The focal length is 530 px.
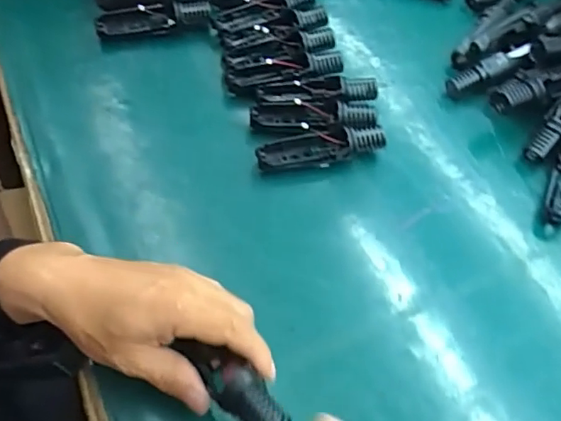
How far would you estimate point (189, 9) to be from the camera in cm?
57.8

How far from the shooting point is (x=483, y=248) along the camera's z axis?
0.465m

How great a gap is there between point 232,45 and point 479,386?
0.410 meters

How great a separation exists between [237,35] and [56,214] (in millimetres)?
268

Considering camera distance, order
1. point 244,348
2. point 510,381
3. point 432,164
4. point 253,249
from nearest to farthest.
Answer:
point 244,348 < point 510,381 < point 253,249 < point 432,164

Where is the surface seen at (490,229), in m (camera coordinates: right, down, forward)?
(0.191, 0.017, 0.481)

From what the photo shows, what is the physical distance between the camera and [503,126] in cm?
55.3

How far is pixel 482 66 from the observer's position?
546 millimetres

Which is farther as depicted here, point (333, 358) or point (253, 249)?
point (253, 249)

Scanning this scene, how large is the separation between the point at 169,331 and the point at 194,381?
0.040 metres

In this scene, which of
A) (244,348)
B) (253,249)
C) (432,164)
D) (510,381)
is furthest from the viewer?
(432,164)

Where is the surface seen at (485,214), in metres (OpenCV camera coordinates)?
(0.191, 0.003, 0.492)

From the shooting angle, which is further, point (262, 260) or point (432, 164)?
point (432, 164)

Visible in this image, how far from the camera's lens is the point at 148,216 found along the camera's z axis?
1.569 feet

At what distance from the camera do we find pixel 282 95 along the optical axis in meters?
0.531

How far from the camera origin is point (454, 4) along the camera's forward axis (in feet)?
2.165

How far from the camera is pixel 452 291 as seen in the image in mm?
437

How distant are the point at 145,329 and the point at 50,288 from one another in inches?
2.59

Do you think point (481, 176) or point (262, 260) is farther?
point (481, 176)

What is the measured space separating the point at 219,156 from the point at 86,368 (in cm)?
22.1

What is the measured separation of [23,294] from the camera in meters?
0.341

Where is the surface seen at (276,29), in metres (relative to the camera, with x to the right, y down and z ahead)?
(-0.005, -0.198, 0.574)

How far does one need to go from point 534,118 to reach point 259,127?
287mm
